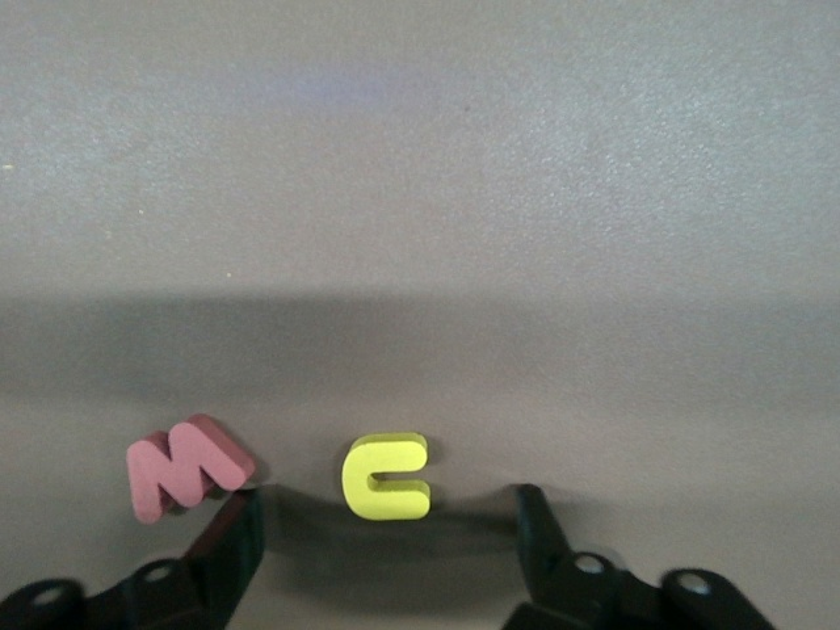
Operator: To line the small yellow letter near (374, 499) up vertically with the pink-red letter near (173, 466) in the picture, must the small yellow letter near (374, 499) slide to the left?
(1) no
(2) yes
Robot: (2) yes
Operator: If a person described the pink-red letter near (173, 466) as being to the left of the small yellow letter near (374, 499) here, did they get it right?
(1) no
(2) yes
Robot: (2) yes
